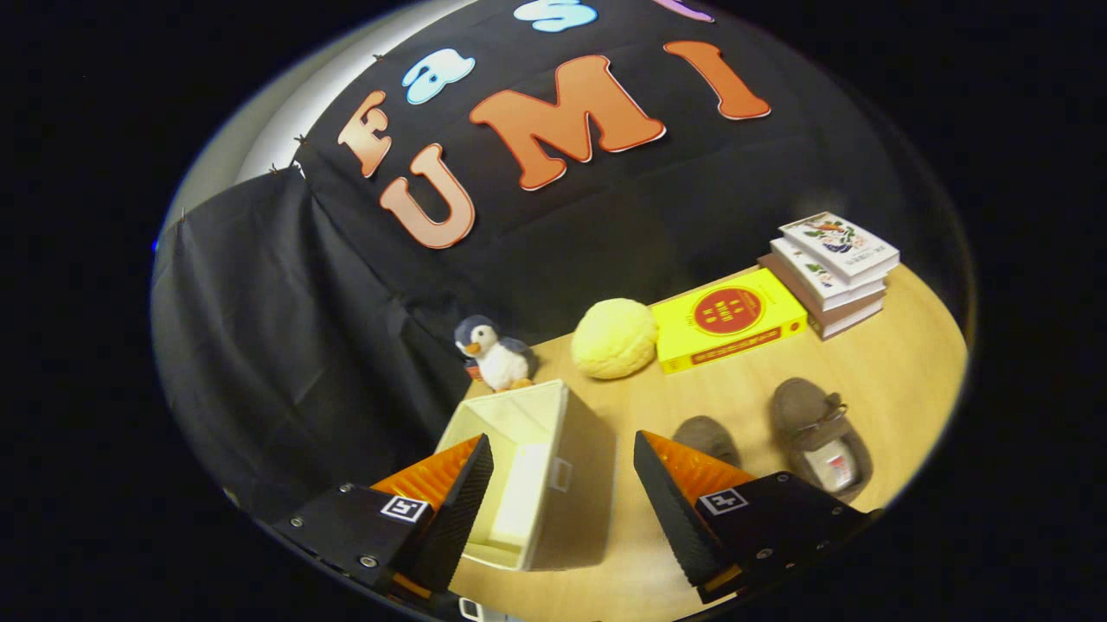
> I'm about to grab the yellow bun-shaped toy. How wide is it?
(A) 234 mm
(B) 147 mm
B
> Could you work out the distance between the yellow bun-shaped toy at pixel <617, 329> and the yellow book at pixel <739, 314>?
(A) 224 mm
(B) 451 mm
A
> How far is the storage box at pixel <543, 517> from the toy penguin at pixel <505, 357>?
(A) 783 mm
(B) 1360 mm
(C) 260 mm
(D) 451 mm
D
